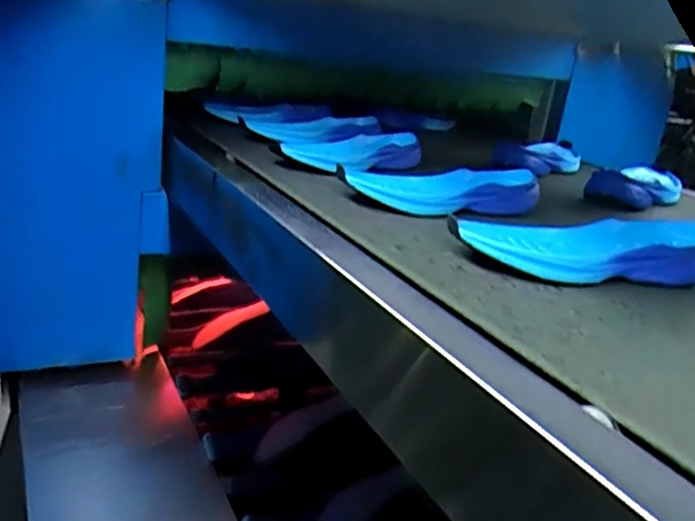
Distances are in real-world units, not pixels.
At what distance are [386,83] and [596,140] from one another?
49.0 centimetres

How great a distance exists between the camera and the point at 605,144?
142.4 centimetres

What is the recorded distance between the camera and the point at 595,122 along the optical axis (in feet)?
4.534

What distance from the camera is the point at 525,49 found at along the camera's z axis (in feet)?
4.214

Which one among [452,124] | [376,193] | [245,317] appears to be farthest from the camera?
[452,124]

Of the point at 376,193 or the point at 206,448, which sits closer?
the point at 376,193

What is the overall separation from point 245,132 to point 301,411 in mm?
453

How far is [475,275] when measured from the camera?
1.841ft

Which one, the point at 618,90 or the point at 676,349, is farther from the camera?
the point at 618,90

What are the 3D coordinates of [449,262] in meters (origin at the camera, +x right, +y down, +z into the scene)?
(0.091, 0.002, 0.588)

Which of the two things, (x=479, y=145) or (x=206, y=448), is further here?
(x=479, y=145)

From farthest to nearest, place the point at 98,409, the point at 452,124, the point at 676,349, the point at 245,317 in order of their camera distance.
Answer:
the point at 452,124 → the point at 245,317 → the point at 98,409 → the point at 676,349

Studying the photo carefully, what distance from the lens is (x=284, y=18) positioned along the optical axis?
992 millimetres

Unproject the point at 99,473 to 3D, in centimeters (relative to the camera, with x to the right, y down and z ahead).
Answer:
(-32.9, 28.2, 84.9)

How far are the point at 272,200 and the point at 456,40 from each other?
2.327 feet

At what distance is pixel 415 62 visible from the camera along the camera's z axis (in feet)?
4.052

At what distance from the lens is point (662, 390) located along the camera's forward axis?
1.355 feet

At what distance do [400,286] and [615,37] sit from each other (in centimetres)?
104.0

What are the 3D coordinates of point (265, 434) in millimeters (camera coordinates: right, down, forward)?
(-125, 267, 998)

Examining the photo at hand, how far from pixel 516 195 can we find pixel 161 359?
663 millimetres

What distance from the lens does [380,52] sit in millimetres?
1174

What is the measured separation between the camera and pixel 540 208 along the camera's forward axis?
110.0 cm

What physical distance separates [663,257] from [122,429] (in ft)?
2.407
